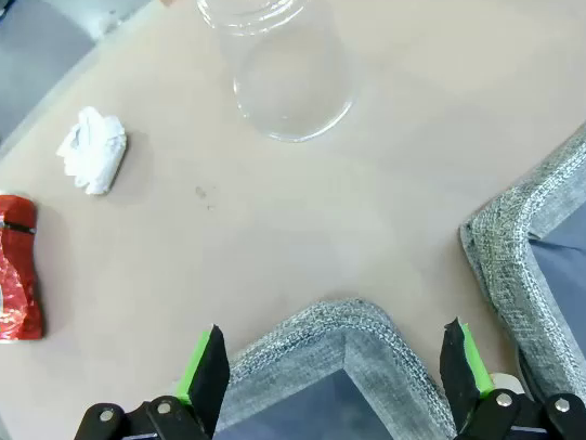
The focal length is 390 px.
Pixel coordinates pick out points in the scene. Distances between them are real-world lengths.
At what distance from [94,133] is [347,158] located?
0.183m

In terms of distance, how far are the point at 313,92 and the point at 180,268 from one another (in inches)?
5.93

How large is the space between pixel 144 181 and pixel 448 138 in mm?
215

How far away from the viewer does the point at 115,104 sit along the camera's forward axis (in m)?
0.294

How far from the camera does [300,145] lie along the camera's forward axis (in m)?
0.255

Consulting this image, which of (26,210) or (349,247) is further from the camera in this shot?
(26,210)

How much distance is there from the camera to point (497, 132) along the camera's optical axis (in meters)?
0.230

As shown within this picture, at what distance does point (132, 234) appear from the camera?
0.273 metres

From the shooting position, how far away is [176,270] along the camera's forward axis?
0.262 m

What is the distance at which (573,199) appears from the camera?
203 mm

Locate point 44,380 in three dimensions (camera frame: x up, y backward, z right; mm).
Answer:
(-138, -276, -220)

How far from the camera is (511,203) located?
165 millimetres

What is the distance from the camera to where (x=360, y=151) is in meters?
0.247

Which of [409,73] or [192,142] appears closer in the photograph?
[409,73]

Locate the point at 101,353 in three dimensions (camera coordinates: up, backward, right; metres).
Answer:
(-0.102, -0.266, -0.149)

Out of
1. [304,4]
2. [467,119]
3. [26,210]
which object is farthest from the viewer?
[26,210]

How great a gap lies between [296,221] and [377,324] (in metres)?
0.114

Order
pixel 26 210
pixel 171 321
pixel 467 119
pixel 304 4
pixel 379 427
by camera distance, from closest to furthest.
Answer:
pixel 304 4
pixel 379 427
pixel 467 119
pixel 171 321
pixel 26 210

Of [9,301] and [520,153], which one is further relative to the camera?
[9,301]

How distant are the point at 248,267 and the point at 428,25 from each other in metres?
0.213

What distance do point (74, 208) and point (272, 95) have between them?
0.601 feet

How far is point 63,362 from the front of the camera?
0.897 ft

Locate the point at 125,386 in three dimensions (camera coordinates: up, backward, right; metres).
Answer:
(-0.123, -0.259, -0.128)
